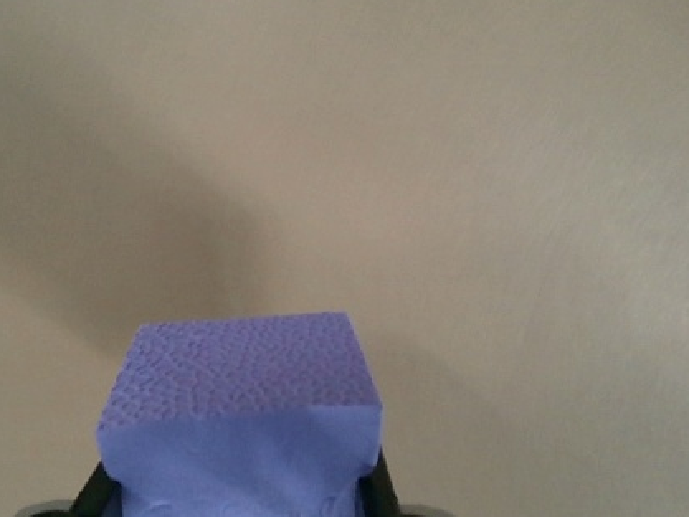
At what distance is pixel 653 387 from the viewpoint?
0.268m

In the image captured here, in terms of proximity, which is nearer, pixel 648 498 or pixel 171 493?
pixel 171 493

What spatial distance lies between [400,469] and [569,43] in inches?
7.15

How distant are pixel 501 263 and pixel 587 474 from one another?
101mm

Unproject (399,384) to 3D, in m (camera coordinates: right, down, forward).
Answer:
(0.022, 0.052, 0.268)

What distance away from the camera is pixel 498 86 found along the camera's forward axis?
0.238 m

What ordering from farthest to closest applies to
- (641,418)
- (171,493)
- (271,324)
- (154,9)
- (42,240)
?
(641,418) > (42,240) > (154,9) > (271,324) > (171,493)

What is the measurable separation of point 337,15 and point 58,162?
12.1cm

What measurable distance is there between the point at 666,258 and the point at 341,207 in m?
0.125

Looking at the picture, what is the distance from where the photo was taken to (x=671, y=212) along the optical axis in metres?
0.250

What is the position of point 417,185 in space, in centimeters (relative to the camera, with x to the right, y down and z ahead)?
(2.7, -2.8, 24.7)

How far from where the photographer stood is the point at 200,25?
0.757 feet

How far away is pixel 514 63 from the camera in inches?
9.28

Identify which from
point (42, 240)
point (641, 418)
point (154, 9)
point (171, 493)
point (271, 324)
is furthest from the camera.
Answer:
point (641, 418)

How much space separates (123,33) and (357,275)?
128mm

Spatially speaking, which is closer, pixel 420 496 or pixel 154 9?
pixel 154 9

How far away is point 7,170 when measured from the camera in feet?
0.799

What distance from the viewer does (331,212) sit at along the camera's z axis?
249 millimetres

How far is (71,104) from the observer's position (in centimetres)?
23.7

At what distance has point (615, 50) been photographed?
0.771ft

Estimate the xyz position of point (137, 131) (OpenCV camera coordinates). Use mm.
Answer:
(-80, -49, 240)

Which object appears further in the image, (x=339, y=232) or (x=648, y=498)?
(x=648, y=498)

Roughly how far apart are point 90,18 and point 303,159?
0.312 feet
